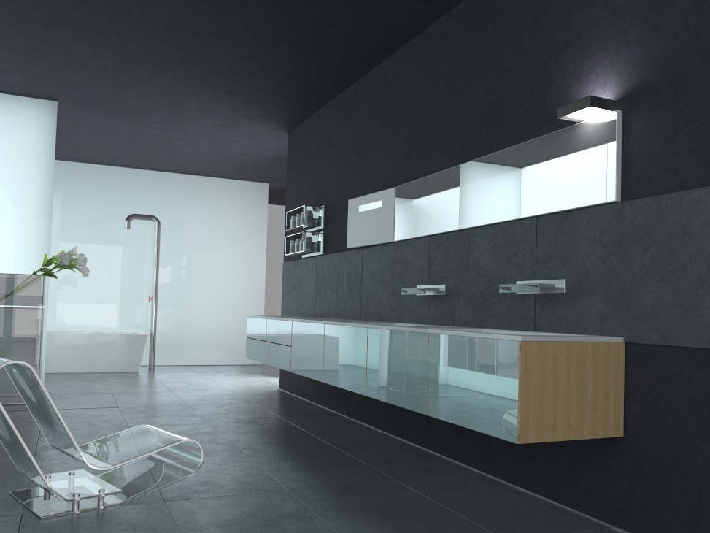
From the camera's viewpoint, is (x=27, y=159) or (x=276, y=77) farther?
(x=27, y=159)

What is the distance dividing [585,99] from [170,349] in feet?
34.1

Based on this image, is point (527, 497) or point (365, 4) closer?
point (527, 497)

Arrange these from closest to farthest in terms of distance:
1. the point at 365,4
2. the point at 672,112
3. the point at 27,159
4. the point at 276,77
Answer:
the point at 672,112, the point at 365,4, the point at 276,77, the point at 27,159

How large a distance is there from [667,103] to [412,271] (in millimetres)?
2845

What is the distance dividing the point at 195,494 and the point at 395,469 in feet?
5.00

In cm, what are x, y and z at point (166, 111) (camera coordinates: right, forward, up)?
(-253, 878, 208)

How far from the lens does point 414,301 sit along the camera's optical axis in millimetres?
5873

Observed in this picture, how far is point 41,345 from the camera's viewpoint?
24.8ft

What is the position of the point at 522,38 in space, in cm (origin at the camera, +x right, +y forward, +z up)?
(120, 468, 163)

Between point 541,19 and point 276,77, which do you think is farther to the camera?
point 276,77

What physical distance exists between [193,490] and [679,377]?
2.97 meters

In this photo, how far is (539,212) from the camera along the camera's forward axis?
4.34m

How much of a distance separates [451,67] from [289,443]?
3.54 metres

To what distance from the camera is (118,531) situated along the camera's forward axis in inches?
132

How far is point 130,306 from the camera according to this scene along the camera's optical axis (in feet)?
40.4

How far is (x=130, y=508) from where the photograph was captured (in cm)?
373

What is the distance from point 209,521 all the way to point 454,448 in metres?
2.28

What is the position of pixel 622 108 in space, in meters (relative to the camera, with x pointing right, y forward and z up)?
(1.56, 3.78, 0.92)

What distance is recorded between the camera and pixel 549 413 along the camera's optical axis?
3.40m

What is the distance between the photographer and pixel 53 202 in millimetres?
11869

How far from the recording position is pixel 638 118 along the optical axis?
3666 mm

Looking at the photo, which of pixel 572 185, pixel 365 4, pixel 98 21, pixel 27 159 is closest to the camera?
pixel 572 185
